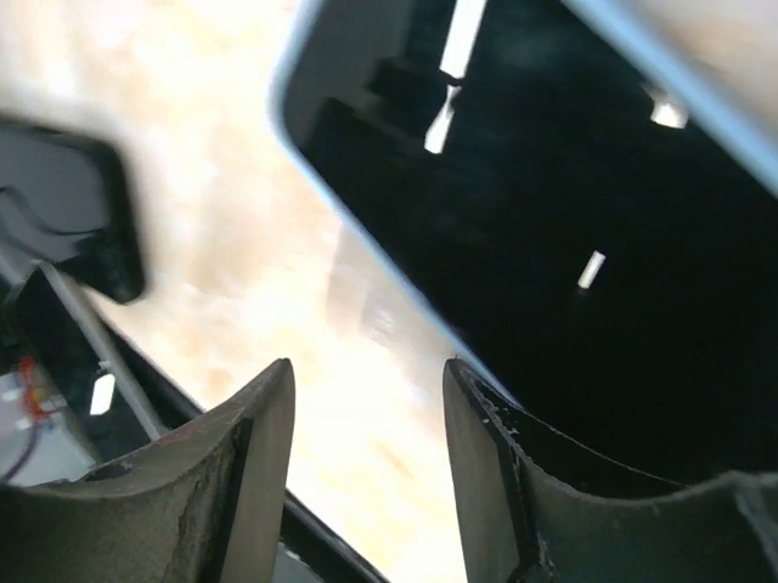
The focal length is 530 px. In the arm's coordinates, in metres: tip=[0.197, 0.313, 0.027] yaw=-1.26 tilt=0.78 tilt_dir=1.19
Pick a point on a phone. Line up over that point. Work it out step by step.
Phone: at (56, 322)
Where the gripper would land: (403, 345)
Gap right in the picture ≈ -0.241 m
Gap up in the picture ≈ -0.061 m (measured parallel to the ground, though from here the point appears above the landing spot)
Picture right, in the arm's axes = (cos(yaw), sin(yaw)) = (cos(-1.26), sin(-1.26)) = (0.306, -0.952)
Picture up, in the arm's axes = (-sin(yaw), cos(yaw)) = (0.952, 0.306)
Move = gap right × picture right + gap up × picture up = -0.241 × (0.306, -0.952) + (-0.061) × (0.952, 0.306) = (-0.132, 0.211) m
New position = tip + move = (0.197, 0.313) + (-0.132, 0.211) = (0.065, 0.524) m
Length of the move = √((-0.132)² + 0.211²) = 0.249 m
Already lined up (within 0.02 m)? 0.249 ≥ 0.02, so no
